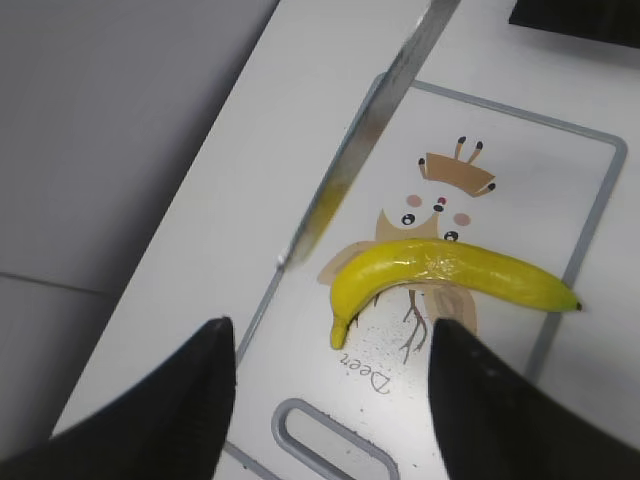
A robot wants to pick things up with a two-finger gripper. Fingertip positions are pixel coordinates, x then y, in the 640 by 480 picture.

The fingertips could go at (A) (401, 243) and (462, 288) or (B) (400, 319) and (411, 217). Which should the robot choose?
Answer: B

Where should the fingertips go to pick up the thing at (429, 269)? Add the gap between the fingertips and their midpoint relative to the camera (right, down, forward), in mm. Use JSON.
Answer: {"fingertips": [[423, 230], [439, 302]], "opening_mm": 61, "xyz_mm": [87, 32, 395]}

